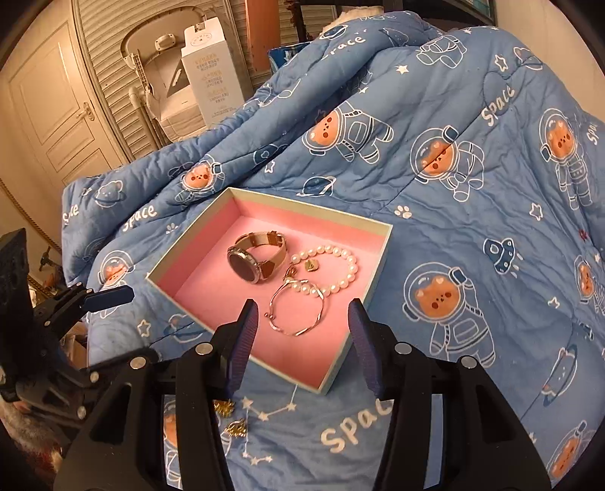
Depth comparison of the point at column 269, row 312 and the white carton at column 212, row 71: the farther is the white carton at column 212, row 71.
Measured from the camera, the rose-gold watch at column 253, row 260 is 0.214 m away.
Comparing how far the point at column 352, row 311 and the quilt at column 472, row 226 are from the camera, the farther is the quilt at column 472, row 226.
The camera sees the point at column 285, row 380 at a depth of 0.169 m.
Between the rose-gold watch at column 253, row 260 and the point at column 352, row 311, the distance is 0.126 m.
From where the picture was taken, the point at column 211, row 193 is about 0.331 m away.
